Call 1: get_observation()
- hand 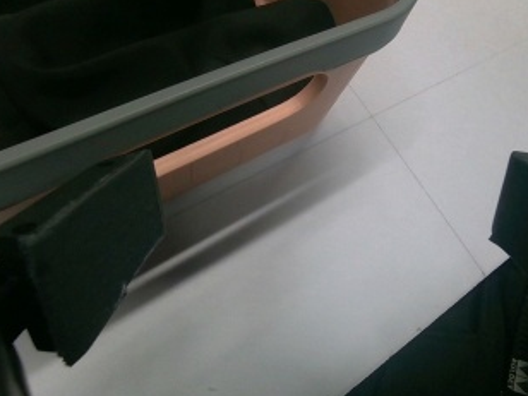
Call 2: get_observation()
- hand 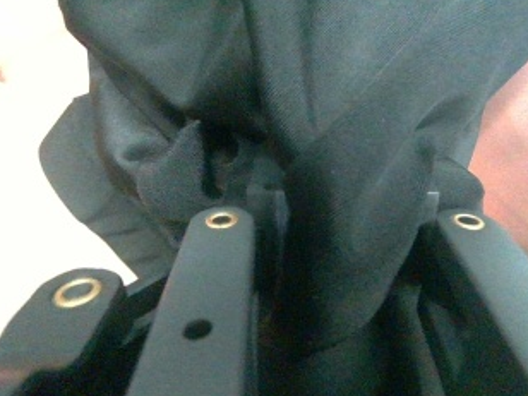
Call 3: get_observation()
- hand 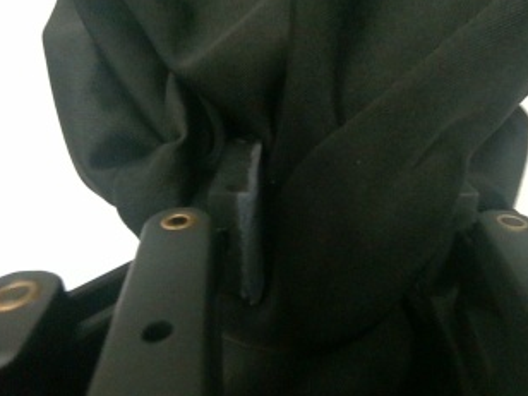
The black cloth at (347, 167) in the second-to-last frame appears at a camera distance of 0.075 meters.
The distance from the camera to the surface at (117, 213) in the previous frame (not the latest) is 0.137 meters.
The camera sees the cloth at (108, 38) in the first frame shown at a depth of 0.148 meters.
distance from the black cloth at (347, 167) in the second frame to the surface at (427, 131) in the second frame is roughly 0.021 meters
